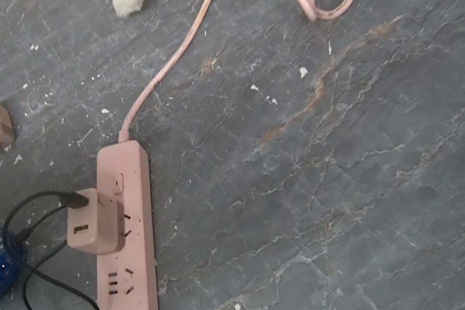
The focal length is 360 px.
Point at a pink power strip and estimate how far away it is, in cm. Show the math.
Location: (125, 270)
Edge pixels: (98, 304), (157, 300)
Apparent size = √((157 - 98)² + (304 - 300)²) = 59 px
Physical size ≈ 4.8 cm
Distance from the camera = focal length · physical size / apparent size = 360 · 4.8 / 59 = 29.3 cm
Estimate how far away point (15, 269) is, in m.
0.332
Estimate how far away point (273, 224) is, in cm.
30.3
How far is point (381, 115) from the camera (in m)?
0.313
